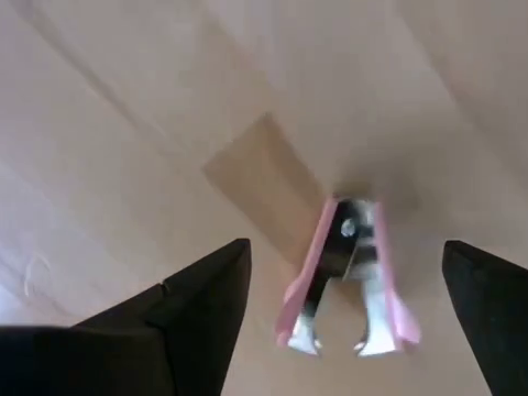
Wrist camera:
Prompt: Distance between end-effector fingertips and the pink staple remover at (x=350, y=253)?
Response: The gap is 1.1 cm.

